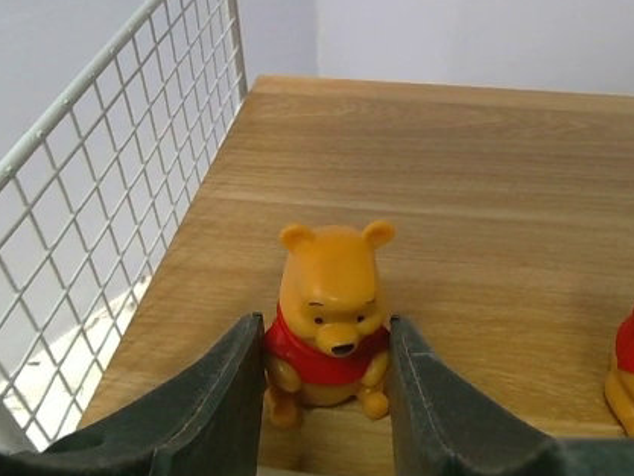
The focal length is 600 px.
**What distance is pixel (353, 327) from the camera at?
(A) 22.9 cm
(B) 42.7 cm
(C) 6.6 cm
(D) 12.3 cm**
(D)

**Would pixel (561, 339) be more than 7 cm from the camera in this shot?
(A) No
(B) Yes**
(B)

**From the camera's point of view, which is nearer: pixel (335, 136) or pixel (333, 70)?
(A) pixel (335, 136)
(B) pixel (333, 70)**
(A)

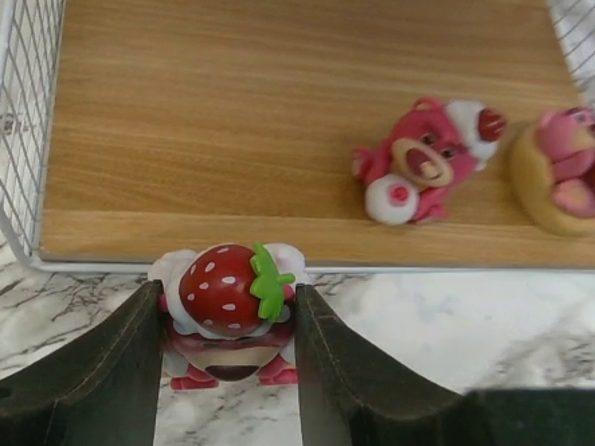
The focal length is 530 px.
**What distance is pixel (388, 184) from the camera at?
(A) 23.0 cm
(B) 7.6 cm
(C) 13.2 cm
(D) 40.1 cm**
(A)

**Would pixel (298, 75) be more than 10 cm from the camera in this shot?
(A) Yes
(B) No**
(A)

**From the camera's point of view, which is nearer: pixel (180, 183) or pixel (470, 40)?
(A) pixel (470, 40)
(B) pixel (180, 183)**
(B)

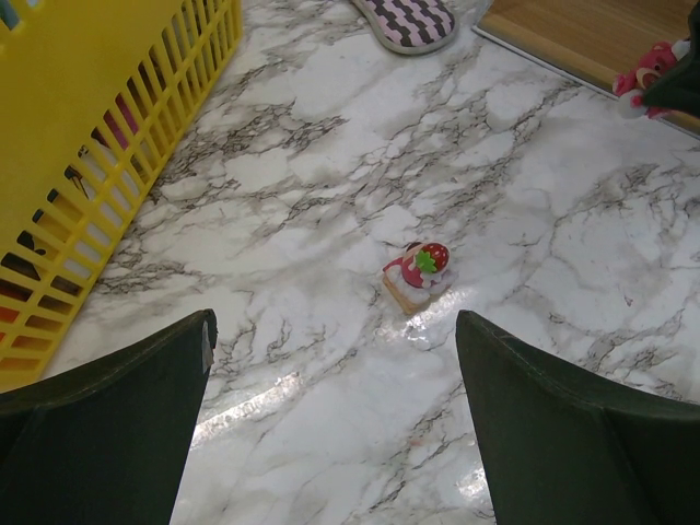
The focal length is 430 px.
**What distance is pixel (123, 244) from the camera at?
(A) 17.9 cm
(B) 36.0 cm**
(B)

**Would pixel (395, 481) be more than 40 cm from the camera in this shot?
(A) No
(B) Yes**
(A)

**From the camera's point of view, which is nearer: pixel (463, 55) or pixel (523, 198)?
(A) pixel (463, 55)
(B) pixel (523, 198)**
(B)

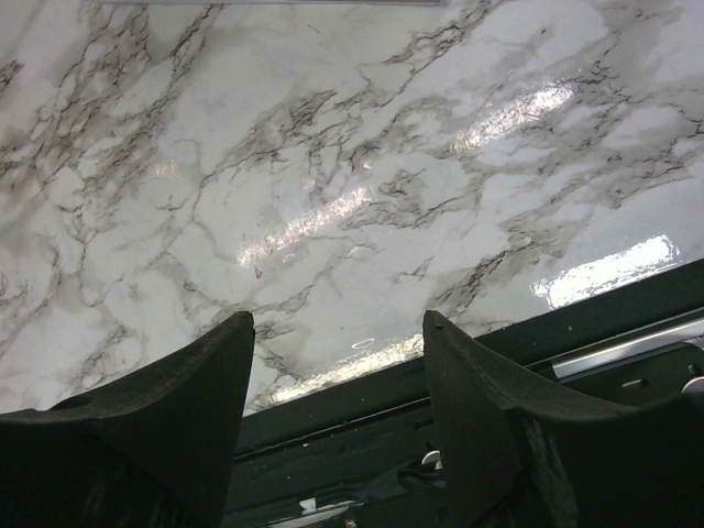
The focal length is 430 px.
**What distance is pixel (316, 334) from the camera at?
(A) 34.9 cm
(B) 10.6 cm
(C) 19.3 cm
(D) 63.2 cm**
(A)

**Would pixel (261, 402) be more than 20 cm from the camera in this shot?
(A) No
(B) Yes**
(B)

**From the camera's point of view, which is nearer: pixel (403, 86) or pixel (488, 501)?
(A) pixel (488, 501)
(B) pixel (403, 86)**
(A)

